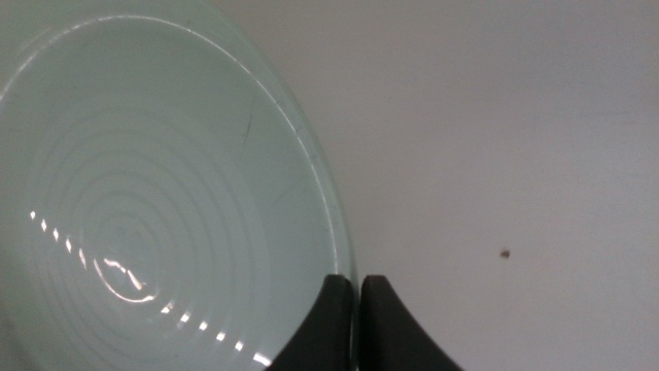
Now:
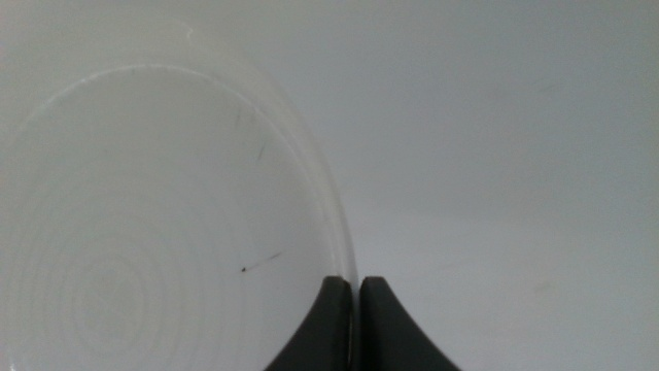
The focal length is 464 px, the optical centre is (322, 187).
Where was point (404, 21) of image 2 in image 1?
out of view
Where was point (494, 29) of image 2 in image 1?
out of view
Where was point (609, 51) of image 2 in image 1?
out of view
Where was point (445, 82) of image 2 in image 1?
out of view
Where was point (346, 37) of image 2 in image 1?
out of view
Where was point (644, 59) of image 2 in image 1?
out of view
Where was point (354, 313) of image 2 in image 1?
on the gripper
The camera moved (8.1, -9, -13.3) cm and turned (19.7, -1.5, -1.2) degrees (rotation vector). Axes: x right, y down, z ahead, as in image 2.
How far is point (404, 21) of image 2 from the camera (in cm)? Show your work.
Match in image 1: out of view, so can't triangulate
Depth: about 33.6 cm
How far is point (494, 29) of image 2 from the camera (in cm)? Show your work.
Match in image 1: out of view, so can't triangulate
Depth: about 31.6 cm
